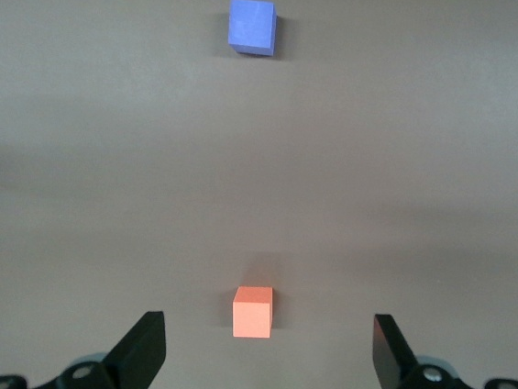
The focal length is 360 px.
The Euclidean distance from the gripper fingertips to the orange block at pixel 252,311 is 17 inches.
The purple block at pixel 252,26 sits 17 inches from the gripper's fingertips.
